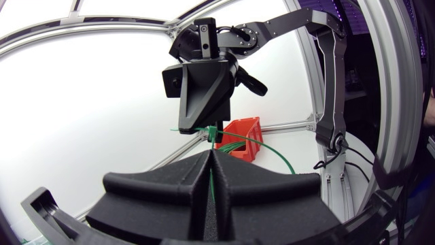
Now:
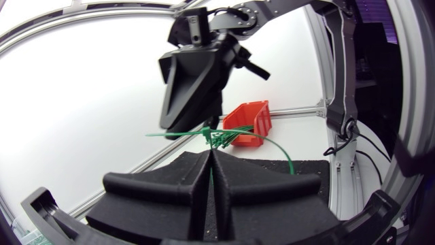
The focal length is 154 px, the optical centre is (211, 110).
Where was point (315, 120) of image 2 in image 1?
[305, 134]
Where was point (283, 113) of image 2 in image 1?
[274, 129]
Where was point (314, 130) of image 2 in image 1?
[304, 144]
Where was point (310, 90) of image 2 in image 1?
[301, 105]
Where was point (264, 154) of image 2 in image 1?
hidden
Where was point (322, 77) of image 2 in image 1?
[312, 92]
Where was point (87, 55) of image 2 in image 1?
[83, 69]
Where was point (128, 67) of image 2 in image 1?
[123, 83]
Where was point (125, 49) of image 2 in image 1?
[120, 64]
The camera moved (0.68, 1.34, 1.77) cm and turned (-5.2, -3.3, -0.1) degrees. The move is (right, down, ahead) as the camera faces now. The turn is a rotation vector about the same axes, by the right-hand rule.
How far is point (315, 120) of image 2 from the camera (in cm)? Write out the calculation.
Match in image 1: (305, 134)
Lens distortion: too large to triangulate
Depth by eye ≈ 58.7 cm
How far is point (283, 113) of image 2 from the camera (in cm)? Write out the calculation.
Match in image 1: (274, 129)
Lens distortion: too large to triangulate
Depth by eye ≈ 73.1 cm
